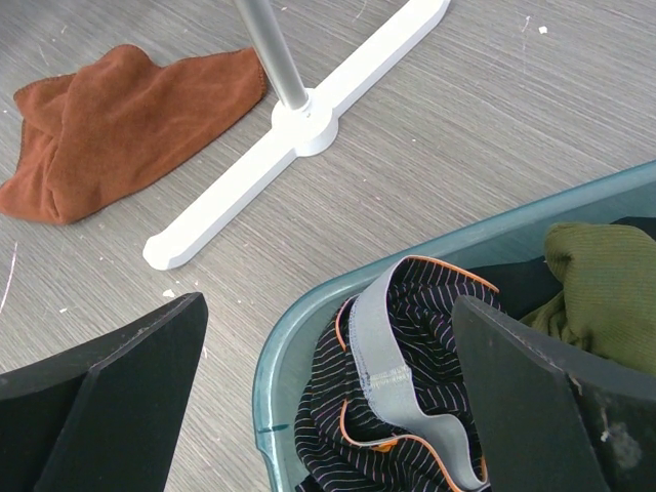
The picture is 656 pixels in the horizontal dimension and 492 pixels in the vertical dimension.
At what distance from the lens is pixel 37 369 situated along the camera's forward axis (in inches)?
3.32

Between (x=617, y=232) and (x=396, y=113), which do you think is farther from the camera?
(x=396, y=113)

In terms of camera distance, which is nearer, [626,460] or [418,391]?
[626,460]

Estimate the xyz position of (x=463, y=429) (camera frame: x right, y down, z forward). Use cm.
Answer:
(7.4, 10.0, 23.8)

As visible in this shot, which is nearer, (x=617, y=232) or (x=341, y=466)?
(x=617, y=232)

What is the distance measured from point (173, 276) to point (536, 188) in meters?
0.324

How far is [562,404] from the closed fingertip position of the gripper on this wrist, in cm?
8.3

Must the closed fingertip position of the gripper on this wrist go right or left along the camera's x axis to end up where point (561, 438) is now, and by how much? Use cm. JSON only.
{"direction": "right", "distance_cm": 4.3}

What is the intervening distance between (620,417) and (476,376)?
2.52 inches

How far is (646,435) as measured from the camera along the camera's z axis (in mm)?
57

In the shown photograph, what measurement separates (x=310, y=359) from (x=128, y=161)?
265mm

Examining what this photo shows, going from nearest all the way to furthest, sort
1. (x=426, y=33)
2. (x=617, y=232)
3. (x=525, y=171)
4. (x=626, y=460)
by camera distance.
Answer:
(x=626, y=460) < (x=617, y=232) < (x=525, y=171) < (x=426, y=33)

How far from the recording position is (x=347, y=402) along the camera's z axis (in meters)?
0.247

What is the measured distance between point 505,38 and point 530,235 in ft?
0.772

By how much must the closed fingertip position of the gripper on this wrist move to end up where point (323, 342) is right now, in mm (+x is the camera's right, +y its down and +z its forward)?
(-2, 41, 131)

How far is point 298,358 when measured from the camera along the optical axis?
283 mm

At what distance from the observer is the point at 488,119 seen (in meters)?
0.392

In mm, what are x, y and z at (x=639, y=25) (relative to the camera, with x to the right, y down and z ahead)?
(280, -199, 393)

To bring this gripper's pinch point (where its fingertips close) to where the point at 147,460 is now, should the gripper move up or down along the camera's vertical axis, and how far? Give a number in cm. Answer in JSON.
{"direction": "down", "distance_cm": 3.1}

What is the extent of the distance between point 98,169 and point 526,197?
377mm

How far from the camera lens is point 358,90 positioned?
0.412 metres

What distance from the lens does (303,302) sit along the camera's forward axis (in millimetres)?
282

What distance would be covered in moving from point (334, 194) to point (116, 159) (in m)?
0.205

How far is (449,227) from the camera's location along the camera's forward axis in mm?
369

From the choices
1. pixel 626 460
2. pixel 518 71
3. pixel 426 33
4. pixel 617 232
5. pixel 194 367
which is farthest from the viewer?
pixel 426 33

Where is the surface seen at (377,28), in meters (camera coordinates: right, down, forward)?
(0.050, -0.219, 0.445)

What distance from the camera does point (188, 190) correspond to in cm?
42.7
